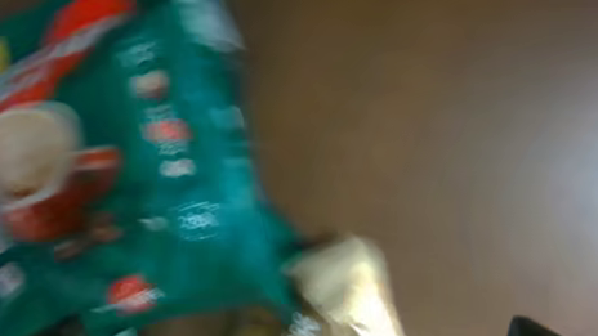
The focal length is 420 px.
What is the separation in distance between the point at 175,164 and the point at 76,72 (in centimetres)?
6.8

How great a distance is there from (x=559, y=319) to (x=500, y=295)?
0.033 meters

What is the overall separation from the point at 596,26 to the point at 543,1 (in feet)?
0.099

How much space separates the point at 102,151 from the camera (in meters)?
0.195

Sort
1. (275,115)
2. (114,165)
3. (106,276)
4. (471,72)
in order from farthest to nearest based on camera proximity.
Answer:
(275,115) > (471,72) > (106,276) > (114,165)

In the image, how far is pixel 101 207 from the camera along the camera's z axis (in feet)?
0.655

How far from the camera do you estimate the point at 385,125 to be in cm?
24.6

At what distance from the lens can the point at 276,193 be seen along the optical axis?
10.19 inches

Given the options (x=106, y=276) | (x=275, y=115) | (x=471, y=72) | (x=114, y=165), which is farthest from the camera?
(x=275, y=115)

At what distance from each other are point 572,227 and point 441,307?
0.272ft

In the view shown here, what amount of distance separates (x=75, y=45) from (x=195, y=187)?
0.324 ft

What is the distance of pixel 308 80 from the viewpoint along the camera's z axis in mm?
257

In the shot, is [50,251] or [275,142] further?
[275,142]

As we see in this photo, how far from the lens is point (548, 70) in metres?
0.229

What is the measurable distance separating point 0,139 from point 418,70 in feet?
0.726

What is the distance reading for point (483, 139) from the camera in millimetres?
235

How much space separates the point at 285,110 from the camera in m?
0.259

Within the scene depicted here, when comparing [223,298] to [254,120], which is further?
[254,120]

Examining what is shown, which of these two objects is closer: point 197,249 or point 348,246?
point 197,249

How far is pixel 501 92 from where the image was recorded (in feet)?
0.767

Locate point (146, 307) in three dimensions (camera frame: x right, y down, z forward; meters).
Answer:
(-0.086, 0.078, 0.231)

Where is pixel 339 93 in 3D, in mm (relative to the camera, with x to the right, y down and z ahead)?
(24, -45, 252)

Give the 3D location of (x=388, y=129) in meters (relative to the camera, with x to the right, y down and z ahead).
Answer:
(0.052, -0.022, 0.246)
